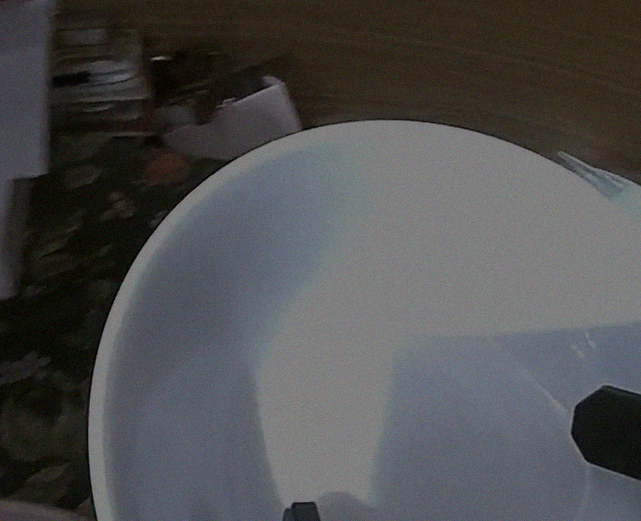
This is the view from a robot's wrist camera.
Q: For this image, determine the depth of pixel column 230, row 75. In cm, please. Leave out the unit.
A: 32.2
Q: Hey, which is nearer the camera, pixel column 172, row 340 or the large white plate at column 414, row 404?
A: pixel column 172, row 340
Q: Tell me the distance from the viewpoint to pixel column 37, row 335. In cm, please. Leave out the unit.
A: 28.4
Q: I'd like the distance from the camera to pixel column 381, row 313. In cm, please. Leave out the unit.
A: 15.2
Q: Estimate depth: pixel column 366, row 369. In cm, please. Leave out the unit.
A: 14.7
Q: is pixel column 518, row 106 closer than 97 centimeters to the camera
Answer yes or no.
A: yes
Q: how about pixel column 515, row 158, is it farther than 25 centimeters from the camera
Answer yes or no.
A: no
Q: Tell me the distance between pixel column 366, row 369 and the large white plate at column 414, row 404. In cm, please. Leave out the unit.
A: 1.5
